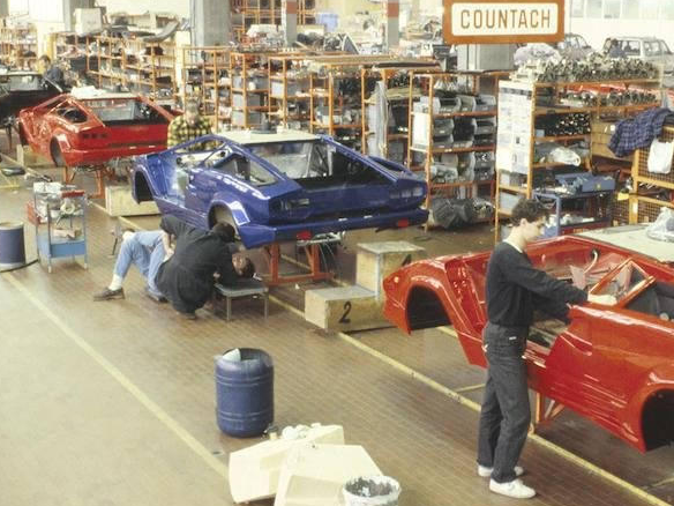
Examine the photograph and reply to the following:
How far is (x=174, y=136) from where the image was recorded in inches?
599

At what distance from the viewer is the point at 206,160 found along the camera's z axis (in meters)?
11.5

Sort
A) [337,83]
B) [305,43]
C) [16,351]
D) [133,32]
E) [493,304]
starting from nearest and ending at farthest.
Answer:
1. [493,304]
2. [16,351]
3. [337,83]
4. [133,32]
5. [305,43]

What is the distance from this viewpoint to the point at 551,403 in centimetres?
719

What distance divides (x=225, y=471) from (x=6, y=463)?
1.47 meters

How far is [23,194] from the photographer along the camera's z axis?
16.6 meters

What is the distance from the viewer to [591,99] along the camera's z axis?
1233 cm

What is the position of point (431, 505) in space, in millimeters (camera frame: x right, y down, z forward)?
(582, 1544, 6159)

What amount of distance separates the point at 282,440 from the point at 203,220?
5.19 metres

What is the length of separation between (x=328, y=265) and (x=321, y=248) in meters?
0.22

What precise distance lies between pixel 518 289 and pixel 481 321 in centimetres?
125

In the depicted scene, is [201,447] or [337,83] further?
[337,83]

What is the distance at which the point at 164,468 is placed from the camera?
6.68 meters

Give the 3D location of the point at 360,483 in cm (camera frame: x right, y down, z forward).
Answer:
(14, 132, 578)

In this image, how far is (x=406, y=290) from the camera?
305 inches

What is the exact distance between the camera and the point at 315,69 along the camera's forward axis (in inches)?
636

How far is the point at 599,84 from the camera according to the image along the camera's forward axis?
41.4 ft

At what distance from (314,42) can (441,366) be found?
2777 centimetres

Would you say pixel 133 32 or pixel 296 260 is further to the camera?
pixel 133 32

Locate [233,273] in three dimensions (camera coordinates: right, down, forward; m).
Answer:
(-1.00, 0.19, 9.74)

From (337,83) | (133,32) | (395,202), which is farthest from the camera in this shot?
(133,32)

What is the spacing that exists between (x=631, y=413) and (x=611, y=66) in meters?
8.13

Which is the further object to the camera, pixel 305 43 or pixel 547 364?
pixel 305 43
